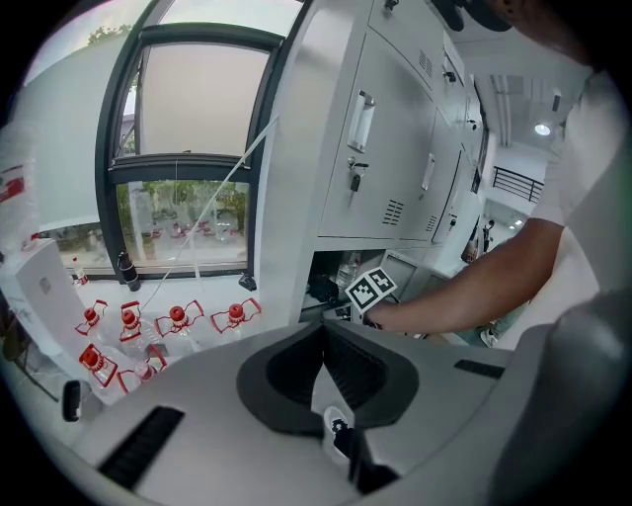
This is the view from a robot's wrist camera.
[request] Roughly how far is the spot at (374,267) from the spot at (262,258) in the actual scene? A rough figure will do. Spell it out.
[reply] eighteen inches
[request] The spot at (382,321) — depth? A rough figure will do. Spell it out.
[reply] eleven inches
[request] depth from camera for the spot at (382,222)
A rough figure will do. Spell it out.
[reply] fourteen inches
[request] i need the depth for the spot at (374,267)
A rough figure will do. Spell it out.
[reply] twenty inches
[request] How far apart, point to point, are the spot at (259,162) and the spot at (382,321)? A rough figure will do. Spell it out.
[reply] thirty-five inches
